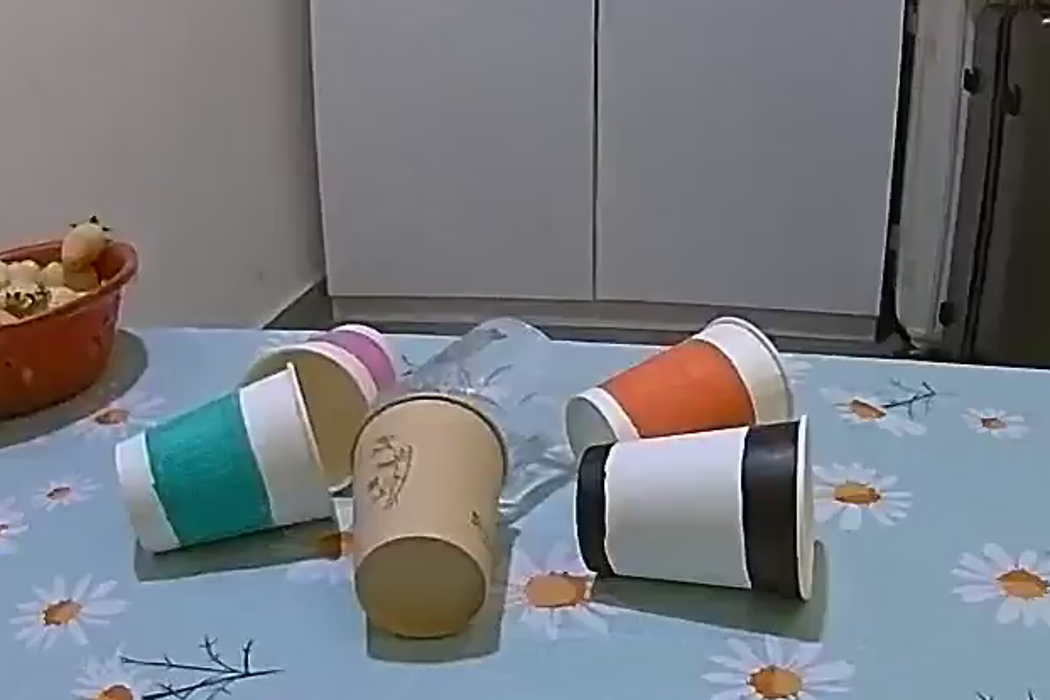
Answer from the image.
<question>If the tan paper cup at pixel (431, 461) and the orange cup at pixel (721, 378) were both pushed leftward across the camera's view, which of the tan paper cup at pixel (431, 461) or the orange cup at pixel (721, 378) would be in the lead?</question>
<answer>the tan paper cup</answer>
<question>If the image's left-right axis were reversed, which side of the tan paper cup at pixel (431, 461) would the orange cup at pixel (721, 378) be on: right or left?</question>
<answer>left</answer>
